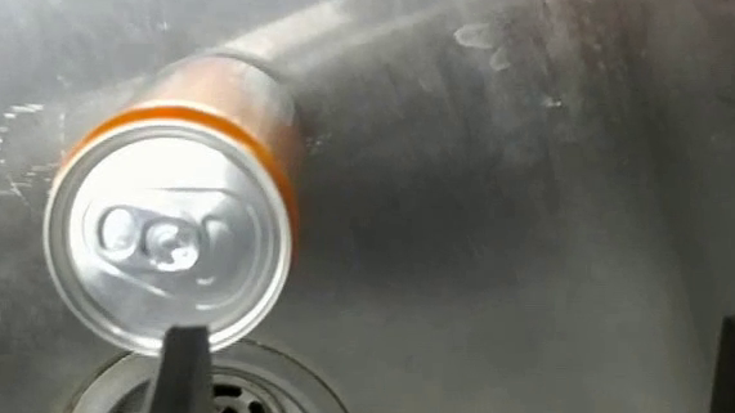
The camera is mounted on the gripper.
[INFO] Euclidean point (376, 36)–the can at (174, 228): 11.2 cm
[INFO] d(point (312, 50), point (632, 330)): 13.7 cm
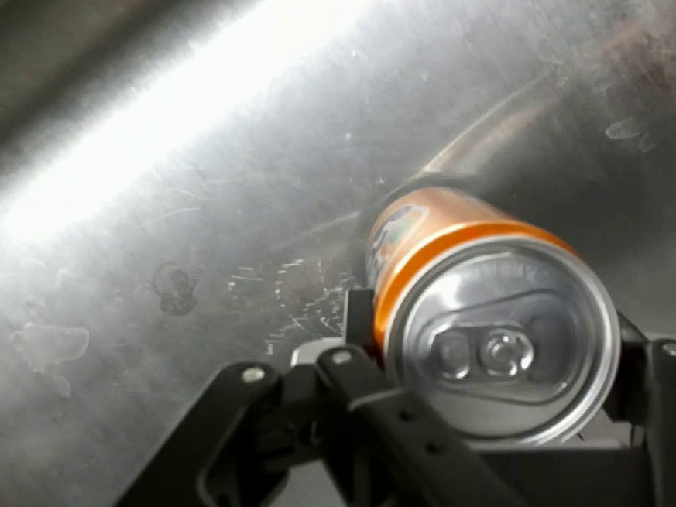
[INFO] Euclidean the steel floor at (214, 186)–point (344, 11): 8.2 cm
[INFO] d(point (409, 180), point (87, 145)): 12.6 cm
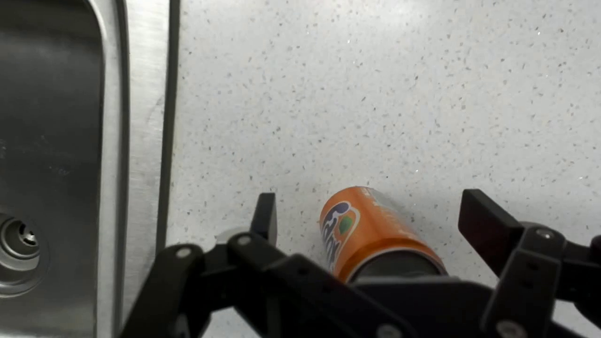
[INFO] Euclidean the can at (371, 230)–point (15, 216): 39.9 cm
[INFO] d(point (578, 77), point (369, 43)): 16.6 cm
